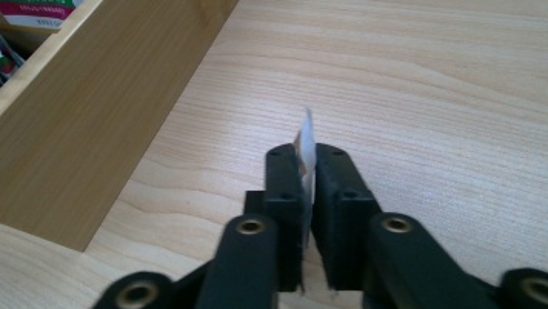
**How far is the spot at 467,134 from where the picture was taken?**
16.1 centimetres

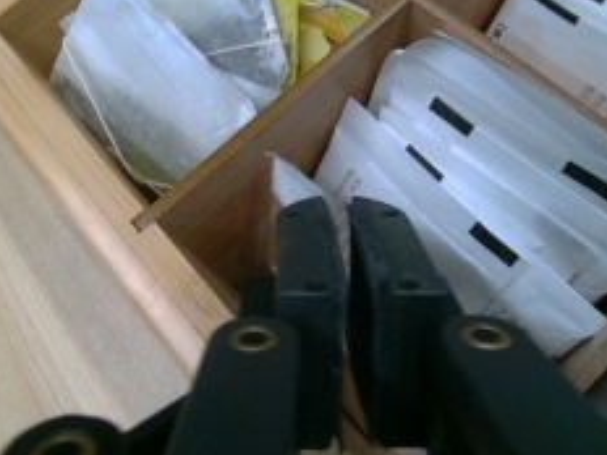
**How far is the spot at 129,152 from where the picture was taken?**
13.3 centimetres

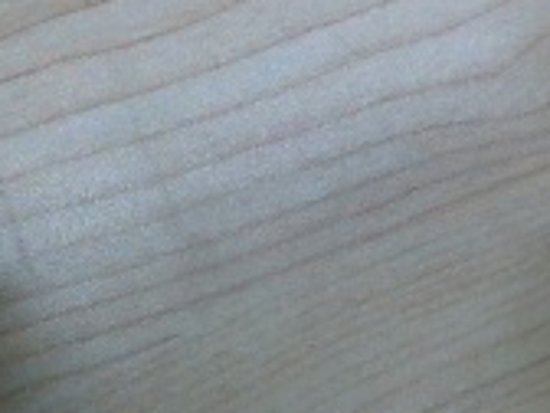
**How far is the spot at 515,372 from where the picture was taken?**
9.4 centimetres

